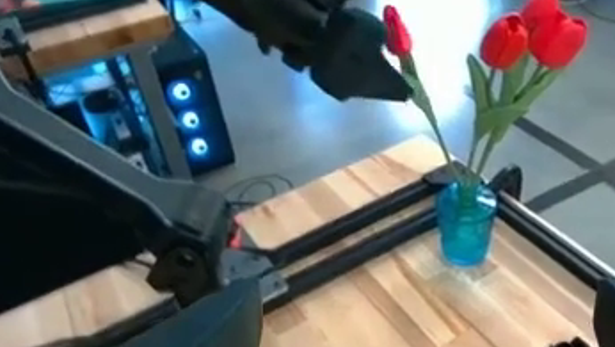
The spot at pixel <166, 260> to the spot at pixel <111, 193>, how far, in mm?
80 mm
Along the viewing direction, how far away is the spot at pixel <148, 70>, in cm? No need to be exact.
162 cm
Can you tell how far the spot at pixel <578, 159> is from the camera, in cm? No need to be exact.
215 cm
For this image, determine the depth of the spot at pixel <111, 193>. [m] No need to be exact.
0.56 m
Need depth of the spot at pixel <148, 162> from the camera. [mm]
2061 mm
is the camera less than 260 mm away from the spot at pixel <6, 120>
no
